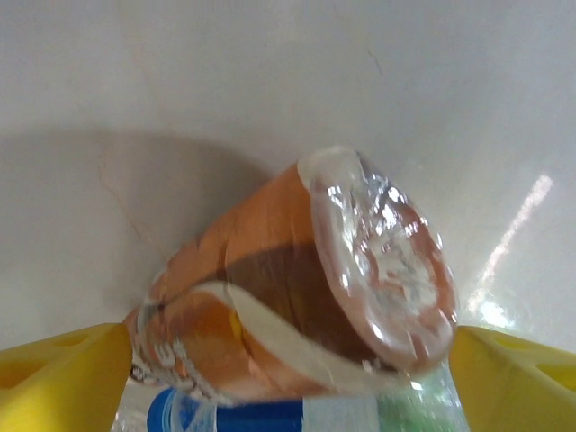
Is the camera more than 3 cm away from the brown-labelled bottle at [297, 287]?
yes
How far apart, point to point, are the brown-labelled bottle at [297, 287] and the point at [256, 88]?
Straight line: 6.5 cm.
Which is farther out, the point at [48, 69] or the point at [558, 165]?
The point at [48, 69] is further.
